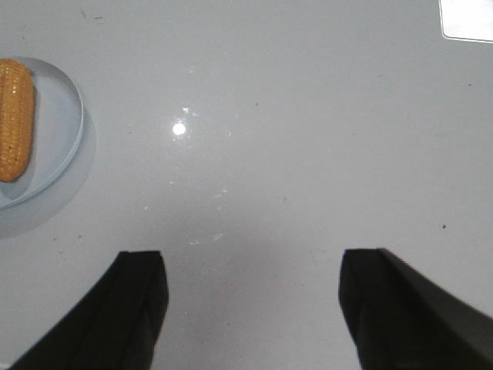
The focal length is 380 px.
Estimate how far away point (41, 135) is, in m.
0.41
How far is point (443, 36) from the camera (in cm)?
45.8
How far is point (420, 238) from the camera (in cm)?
35.6
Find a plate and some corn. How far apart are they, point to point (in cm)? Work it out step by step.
Plate: pixel (58, 109), depth ≈ 42.0 cm
Corn: pixel (16, 82), depth ≈ 38.9 cm
Gap in the image plane ≈ 3.6 cm
Depth gap = 42.0 - 38.9 = 3.1 cm
Distance = sqrt(gap in the image plane^2 + depth gap^2) = sqrt(3.6^2 + 3.1^2) = 4.8 cm
